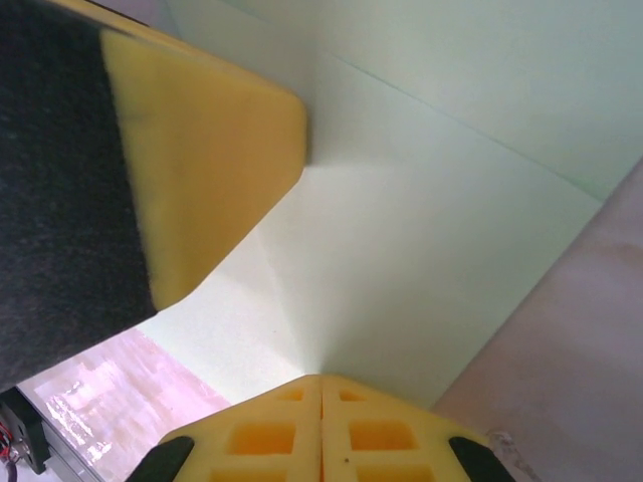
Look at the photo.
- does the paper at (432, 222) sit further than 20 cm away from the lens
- no
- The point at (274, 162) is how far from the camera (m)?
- 0.07 m
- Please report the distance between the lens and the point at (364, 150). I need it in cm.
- 7 cm
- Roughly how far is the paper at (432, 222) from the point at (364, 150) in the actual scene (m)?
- 0.02 m
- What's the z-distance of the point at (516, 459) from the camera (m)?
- 0.08 m
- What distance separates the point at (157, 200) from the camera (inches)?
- 2 in
